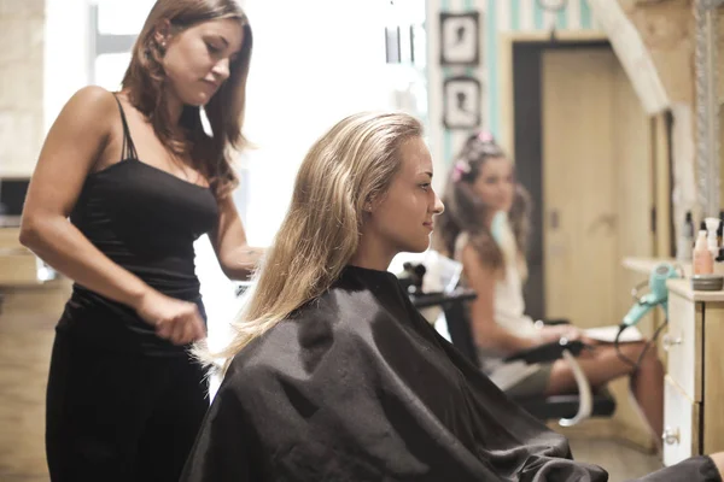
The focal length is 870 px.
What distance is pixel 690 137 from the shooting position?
3334 millimetres

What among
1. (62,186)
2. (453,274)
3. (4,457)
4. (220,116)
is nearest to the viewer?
(62,186)

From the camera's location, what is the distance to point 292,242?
155cm

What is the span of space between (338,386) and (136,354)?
2.46 ft

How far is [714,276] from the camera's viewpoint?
220 cm

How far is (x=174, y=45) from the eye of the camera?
2203 millimetres

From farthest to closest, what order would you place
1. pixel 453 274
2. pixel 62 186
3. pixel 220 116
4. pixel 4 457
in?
pixel 453 274
pixel 4 457
pixel 220 116
pixel 62 186

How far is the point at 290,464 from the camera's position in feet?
4.61

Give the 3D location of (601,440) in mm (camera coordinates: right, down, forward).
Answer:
(1097, 915, 3967)

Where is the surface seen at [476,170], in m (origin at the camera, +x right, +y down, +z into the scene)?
(0.53, -0.33, 4.00)

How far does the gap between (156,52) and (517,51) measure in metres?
2.19

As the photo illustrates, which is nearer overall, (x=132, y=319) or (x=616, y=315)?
(x=132, y=319)

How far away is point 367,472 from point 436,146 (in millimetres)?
2731

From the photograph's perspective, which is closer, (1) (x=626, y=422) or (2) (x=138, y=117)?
(2) (x=138, y=117)

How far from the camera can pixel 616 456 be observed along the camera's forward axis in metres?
3.74

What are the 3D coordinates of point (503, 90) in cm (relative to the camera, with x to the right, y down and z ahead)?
(65, -69, 398)

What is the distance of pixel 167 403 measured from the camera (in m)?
2.02

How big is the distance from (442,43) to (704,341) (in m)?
2.16

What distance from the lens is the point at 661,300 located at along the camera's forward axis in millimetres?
2889

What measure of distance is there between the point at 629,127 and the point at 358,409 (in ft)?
9.42

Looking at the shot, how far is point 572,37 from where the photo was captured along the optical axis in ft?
12.9

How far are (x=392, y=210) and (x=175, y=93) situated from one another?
2.92ft

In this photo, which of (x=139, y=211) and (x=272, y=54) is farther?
(x=272, y=54)
